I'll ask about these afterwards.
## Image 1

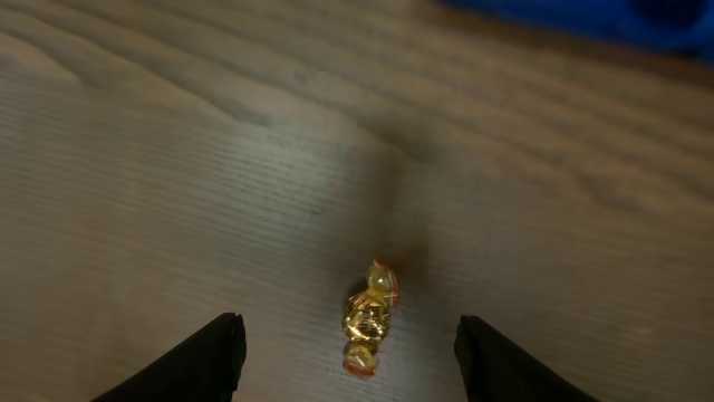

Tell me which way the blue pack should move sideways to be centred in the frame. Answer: Left
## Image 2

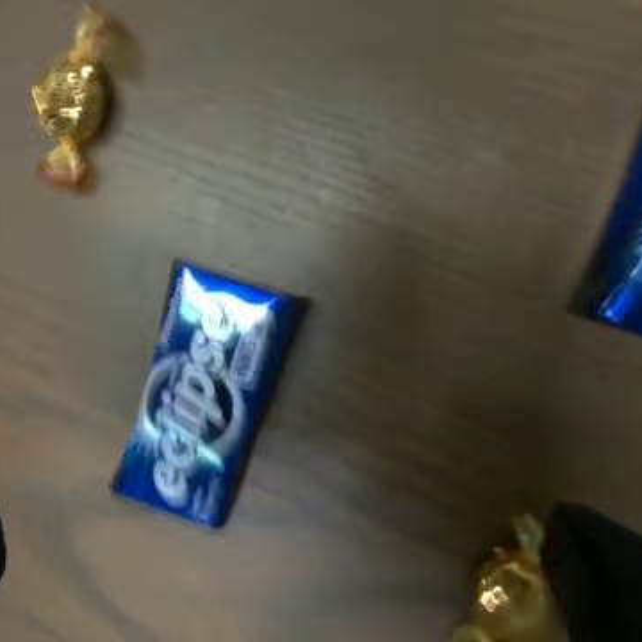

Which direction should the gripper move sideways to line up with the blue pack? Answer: Left
